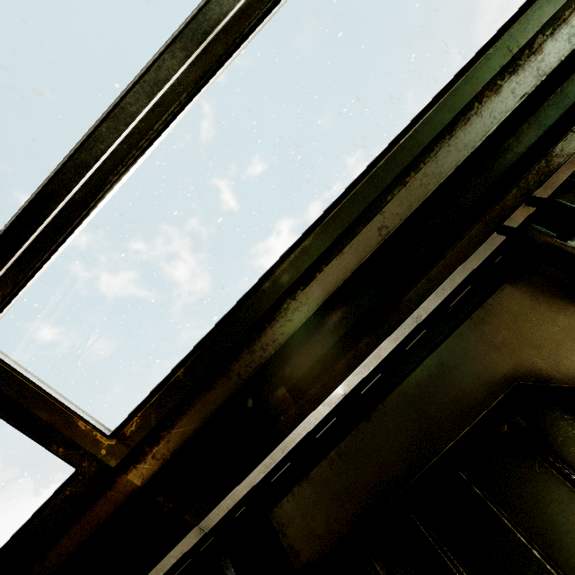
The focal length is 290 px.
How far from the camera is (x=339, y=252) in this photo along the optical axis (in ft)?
3.54

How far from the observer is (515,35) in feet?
3.31

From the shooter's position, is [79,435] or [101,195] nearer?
[101,195]

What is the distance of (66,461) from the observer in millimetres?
1122

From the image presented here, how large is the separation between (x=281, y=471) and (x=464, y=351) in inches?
34.5

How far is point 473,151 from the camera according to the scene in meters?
1.06

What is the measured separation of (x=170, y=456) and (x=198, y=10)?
156 cm

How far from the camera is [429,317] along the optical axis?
3.78 ft

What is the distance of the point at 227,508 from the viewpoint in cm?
121

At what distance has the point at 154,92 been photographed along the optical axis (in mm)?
929

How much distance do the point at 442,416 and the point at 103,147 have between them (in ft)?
4.85

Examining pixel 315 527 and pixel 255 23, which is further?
pixel 315 527

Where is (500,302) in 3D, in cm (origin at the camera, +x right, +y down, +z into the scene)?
(80, 6, 108)

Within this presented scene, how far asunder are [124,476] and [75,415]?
12.5 inches

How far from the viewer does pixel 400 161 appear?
1.04 meters

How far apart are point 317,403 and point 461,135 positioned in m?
1.16

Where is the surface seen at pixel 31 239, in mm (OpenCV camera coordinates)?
(-870, -164, 979)

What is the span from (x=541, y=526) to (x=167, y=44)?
183 centimetres

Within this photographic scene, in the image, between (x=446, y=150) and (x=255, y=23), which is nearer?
(x=255, y=23)

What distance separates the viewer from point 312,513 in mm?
1101

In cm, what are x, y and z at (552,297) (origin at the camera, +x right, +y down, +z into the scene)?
(94, 4, 101)
